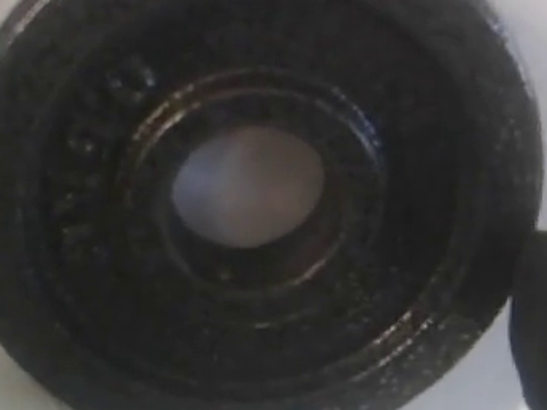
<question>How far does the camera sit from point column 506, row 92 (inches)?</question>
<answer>5 inches</answer>
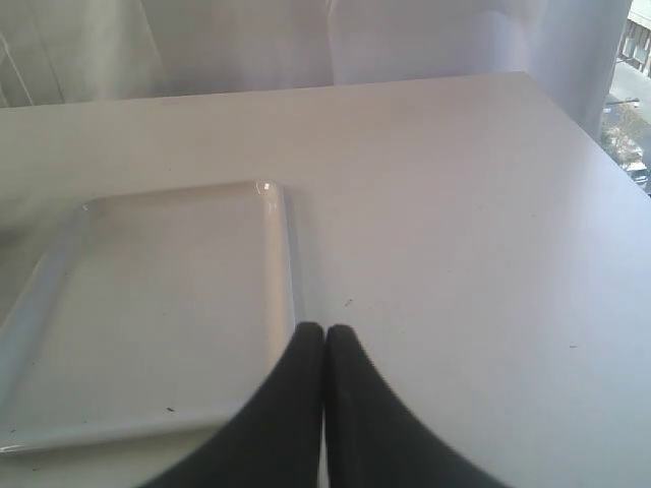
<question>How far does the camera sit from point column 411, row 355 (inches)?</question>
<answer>12 inches</answer>
